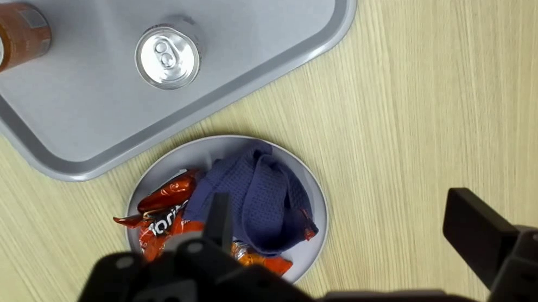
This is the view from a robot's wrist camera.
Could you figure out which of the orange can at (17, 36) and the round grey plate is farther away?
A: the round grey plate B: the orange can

A

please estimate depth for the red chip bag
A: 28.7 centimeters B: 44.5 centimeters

B

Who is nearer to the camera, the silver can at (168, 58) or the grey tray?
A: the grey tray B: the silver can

B

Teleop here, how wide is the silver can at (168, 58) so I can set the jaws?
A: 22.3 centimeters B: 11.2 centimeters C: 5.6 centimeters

C

